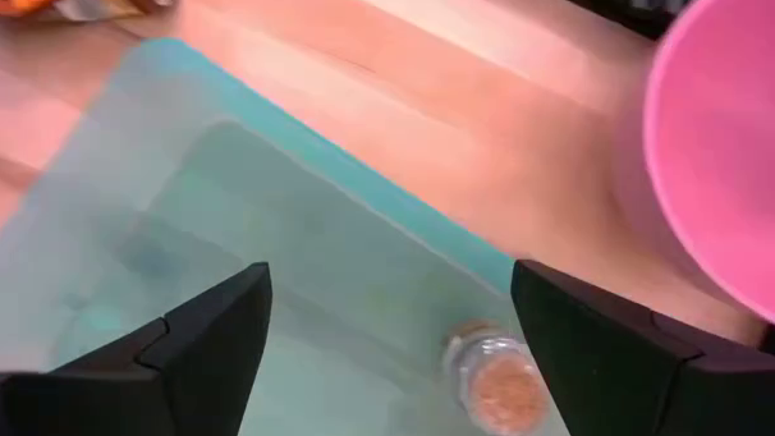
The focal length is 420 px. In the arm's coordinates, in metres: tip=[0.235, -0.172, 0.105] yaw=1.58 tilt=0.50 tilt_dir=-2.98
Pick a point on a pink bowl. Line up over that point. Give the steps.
Pink bowl: at (711, 154)
Where the gripper would land: (401, 276)
Gap right in the image ≈ 0.156 m
Gap up in the image ≈ 0.062 m
Image right, in the arm's axes = (cos(yaw), sin(yaw)) = (cos(1.58), sin(1.58)) = (-0.009, 1.000)
Image up, in the arm's axes = (-sin(yaw), cos(yaw)) = (-1.000, -0.009)
Move = gap right × image right + gap up × image up = 0.156 × (-0.009, 1.000) + 0.062 × (-1.000, -0.009) = (-0.063, 0.155) m
Target = tip + move = (0.235, -0.172) + (-0.063, 0.155) = (0.172, -0.017) m
Distance to move = √((-0.063)² + 0.155²) = 0.167 m
Lined up to begin with (within 0.02 m)? 0.167 ≥ 0.02, so no
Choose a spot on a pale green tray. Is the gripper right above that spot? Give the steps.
Pale green tray: at (278, 243)
Where the gripper would land: (401, 276)
Gap right in the image ≈ -0.066 m
Gap up in the image ≈ 0.018 m
Image right, in the arm's axes = (cos(yaw), sin(yaw)) = (cos(1.58), sin(1.58)) = (-0.009, 1.000)
Image up, in the arm's axes = (-sin(yaw), cos(yaw)) = (-1.000, -0.009)
Move = gap right × image right + gap up × image up = -0.066 × (-0.009, 1.000) + 0.018 × (-1.000, -0.009) = (-0.017, -0.066) m
Target = tip + move = (0.235, -0.172) + (-0.017, -0.066) = (0.218, -0.238) m
Distance to move = √((-0.017)² + (-0.066)²) = 0.068 m
Lined up (within 0.02 m)? 0.068 ≥ 0.02, so no
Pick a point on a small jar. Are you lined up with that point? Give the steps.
Small jar: at (507, 382)
Where the gripper would land: (401, 276)
Gap right in the image ≈ 0.038 m
Gap up in the image ≈ -0.037 m
Image right, in the arm's axes = (cos(yaw), sin(yaw)) = (cos(1.58), sin(1.58)) = (-0.009, 1.000)
Image up, in the arm's axes = (-sin(yaw), cos(yaw)) = (-1.000, -0.009)
Move = gap right × image right + gap up × image up = 0.038 × (-0.009, 1.000) + (-0.037) × (-1.000, -0.009) = (0.037, 0.038) m
Target = tip + move = (0.235, -0.172) + (0.037, 0.038) = (0.272, -0.134) m
Distance to move = √(0.037² + 0.038²) = 0.053 m
Lined up (within 0.02 m)? 0.053 ≥ 0.02, so no
